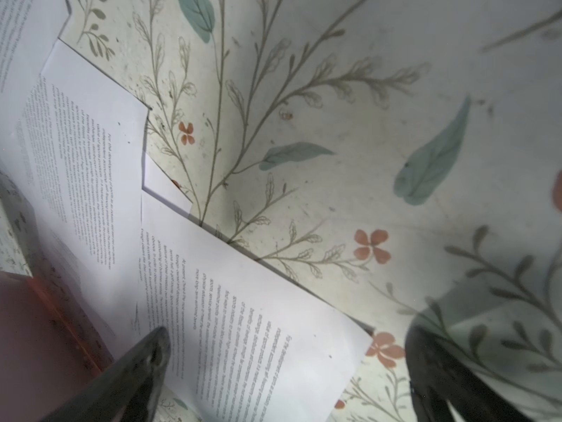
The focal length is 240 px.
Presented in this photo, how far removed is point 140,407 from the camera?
81 mm

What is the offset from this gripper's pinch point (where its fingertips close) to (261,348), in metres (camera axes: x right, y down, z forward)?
(-0.014, 0.032, 0.055)

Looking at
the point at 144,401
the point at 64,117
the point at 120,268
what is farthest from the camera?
the point at 120,268

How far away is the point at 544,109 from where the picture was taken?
0.182ft

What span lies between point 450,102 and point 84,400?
0.402 ft

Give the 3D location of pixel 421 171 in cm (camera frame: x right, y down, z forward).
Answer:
(4.5, -1.2, 7.4)

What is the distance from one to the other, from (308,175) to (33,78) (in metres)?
0.244

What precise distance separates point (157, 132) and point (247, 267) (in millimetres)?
86

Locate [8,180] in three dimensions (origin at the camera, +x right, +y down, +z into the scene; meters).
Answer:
(-0.362, -0.038, 0.324)

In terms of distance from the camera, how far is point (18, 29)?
17.9 centimetres

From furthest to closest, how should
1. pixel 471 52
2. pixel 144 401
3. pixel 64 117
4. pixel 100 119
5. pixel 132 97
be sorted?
pixel 64 117 → pixel 100 119 → pixel 132 97 → pixel 144 401 → pixel 471 52

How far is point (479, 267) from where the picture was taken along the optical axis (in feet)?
0.242

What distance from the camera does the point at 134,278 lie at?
213 mm

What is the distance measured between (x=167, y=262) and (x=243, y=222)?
88 millimetres

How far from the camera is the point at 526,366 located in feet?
0.250

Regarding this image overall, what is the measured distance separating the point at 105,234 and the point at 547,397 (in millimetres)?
283

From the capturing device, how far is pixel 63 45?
0.154 m

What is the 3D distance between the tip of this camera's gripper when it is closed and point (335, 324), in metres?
0.030

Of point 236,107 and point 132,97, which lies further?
point 132,97

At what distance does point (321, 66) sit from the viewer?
7.9 cm

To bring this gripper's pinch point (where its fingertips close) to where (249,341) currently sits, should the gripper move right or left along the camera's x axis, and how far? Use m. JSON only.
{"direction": "left", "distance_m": 0.022}

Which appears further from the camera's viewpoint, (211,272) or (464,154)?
(211,272)

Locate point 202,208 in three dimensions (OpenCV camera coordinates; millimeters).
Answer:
(-44, -2, 136)

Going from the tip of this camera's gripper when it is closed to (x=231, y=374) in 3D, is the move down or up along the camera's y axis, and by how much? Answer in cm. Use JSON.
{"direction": "down", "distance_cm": 6.6}

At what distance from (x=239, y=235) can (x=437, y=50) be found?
0.106 m

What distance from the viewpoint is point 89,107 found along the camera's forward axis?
0.535 ft

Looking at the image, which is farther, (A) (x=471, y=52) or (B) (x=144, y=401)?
(B) (x=144, y=401)
